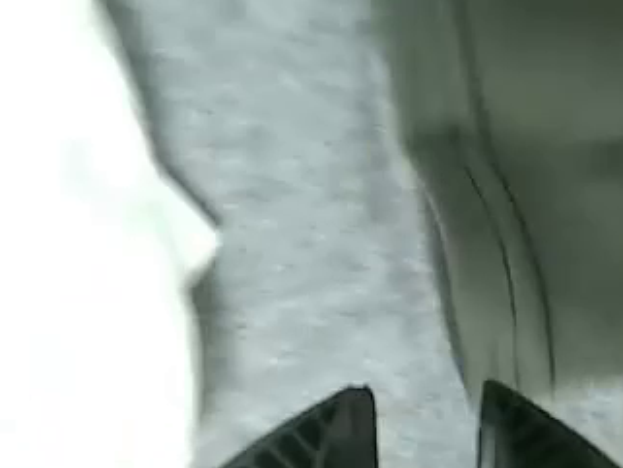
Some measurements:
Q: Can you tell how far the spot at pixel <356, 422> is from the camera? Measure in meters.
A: 0.122
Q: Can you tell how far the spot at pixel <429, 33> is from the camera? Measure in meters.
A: 0.199
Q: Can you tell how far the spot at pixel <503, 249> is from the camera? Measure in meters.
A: 0.211
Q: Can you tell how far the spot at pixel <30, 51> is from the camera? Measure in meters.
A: 0.190
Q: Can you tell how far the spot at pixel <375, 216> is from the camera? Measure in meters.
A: 0.214
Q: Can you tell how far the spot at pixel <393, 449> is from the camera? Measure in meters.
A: 0.233
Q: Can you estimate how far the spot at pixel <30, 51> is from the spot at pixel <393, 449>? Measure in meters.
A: 0.130
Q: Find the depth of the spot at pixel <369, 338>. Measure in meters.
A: 0.224
